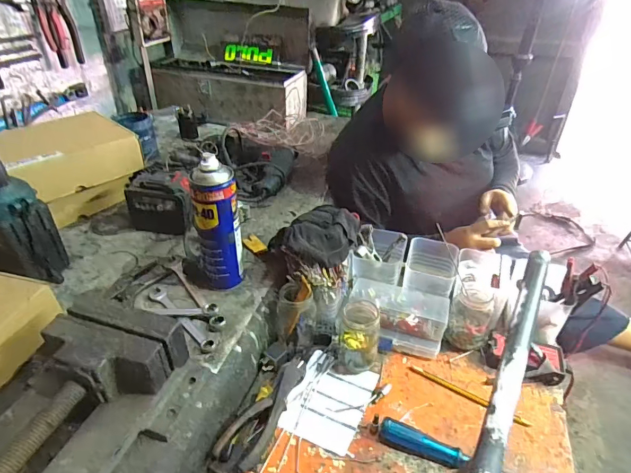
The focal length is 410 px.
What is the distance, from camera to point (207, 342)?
1.926 ft

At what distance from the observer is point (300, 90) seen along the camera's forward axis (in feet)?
4.124

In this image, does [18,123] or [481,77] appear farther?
[18,123]

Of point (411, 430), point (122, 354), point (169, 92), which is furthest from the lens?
point (169, 92)

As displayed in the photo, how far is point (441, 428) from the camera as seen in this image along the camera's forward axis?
0.573 meters

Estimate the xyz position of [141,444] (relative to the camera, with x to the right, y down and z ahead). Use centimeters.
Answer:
(-19.6, 23.4, 46.6)

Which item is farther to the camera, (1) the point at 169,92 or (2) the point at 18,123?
(1) the point at 169,92

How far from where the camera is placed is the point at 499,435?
342 mm

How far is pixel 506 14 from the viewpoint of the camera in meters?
2.007

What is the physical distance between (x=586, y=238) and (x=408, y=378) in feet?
5.160

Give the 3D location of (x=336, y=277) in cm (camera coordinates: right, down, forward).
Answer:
(3.6, 6.8, 69.0)

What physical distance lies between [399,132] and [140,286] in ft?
2.034

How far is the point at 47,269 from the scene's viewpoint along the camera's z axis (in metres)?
0.654

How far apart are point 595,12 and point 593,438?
77.67 inches

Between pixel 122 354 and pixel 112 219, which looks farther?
pixel 112 219

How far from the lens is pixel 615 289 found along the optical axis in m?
1.500

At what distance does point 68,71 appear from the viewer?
1.008 meters

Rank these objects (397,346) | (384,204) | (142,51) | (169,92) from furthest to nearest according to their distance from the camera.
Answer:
(169,92) > (142,51) > (384,204) > (397,346)

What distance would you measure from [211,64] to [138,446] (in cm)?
118.0

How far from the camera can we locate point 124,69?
1.271 meters

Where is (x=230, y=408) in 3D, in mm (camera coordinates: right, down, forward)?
(-117, 237, 571)

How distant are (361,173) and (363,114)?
14.3cm

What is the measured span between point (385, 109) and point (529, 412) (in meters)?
0.652
